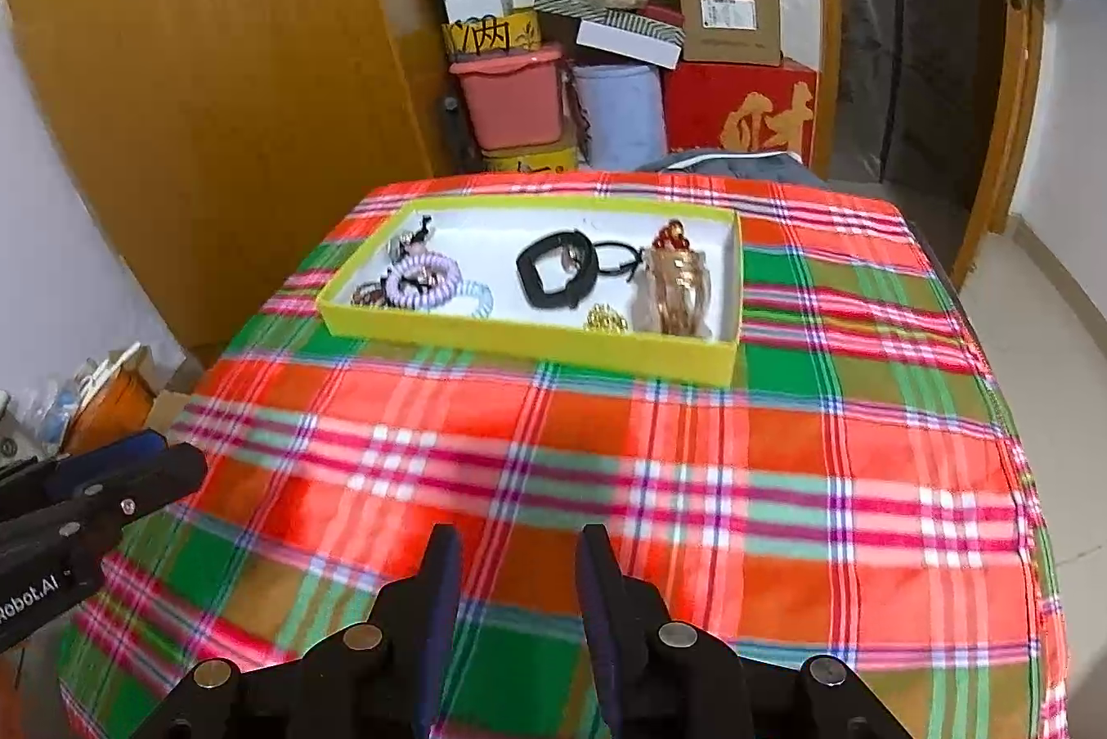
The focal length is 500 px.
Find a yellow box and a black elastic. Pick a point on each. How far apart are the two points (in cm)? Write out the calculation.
Yellow box: pixel (702, 362), depth ≈ 25.5 cm
Black elastic: pixel (580, 287), depth ≈ 31.3 cm
Offset in the image plane ≈ 7.9 cm
Depth offset = 31.3 - 25.5 = 5.8 cm
Total distance = sqrt(offset in the image plane^2 + depth offset^2) = sqrt(7.9^2 + 5.8^2) = 9.8 cm
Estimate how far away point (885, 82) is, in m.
1.058
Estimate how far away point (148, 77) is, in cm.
56.6
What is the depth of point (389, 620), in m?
0.088
